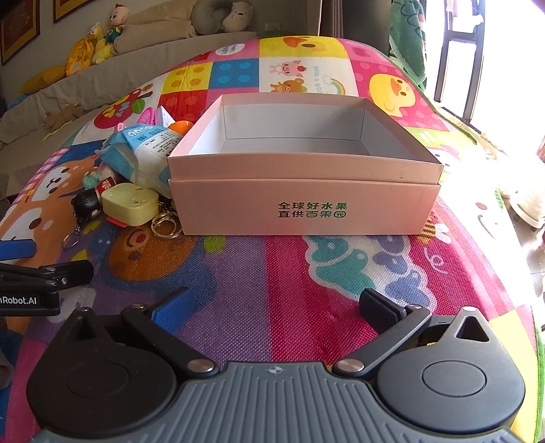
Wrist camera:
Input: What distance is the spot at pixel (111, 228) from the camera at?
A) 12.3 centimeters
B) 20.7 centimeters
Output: B) 20.7 centimeters
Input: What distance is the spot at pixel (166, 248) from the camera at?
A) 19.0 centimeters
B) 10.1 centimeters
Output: A) 19.0 centimeters
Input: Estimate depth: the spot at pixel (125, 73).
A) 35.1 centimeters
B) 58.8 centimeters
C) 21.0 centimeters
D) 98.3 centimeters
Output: D) 98.3 centimeters
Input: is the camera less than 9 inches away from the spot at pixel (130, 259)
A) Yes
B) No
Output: A) Yes
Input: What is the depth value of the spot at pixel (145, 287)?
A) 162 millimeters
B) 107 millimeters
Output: A) 162 millimeters
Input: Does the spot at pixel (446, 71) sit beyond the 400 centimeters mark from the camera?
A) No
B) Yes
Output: A) No
